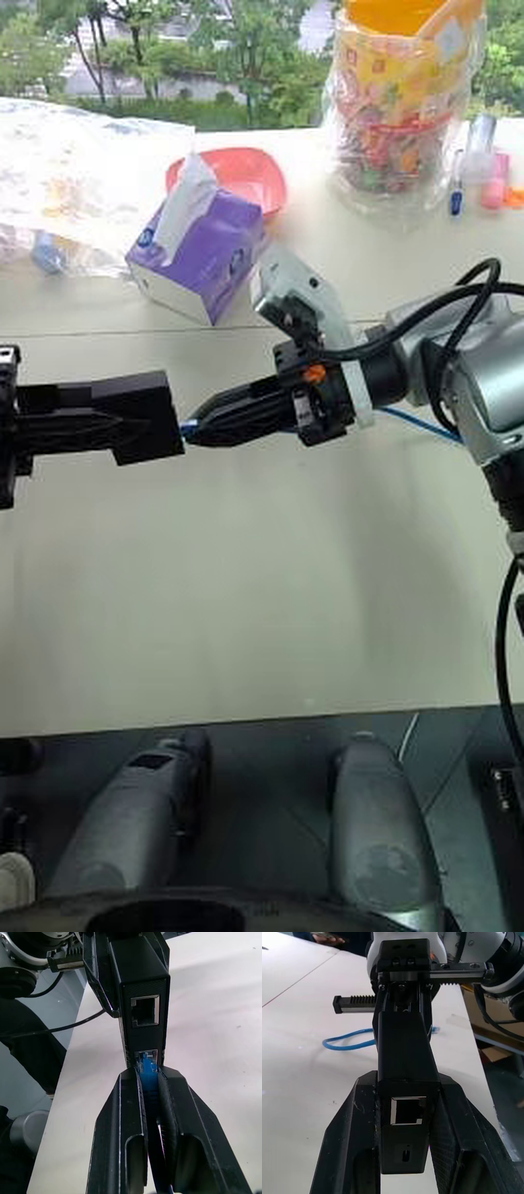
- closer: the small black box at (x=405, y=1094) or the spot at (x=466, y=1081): the small black box at (x=405, y=1094)
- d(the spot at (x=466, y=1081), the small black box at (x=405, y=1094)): 30 centimetres
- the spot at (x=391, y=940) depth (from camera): 16 centimetres
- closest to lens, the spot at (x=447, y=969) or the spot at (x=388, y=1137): the spot at (x=388, y=1137)
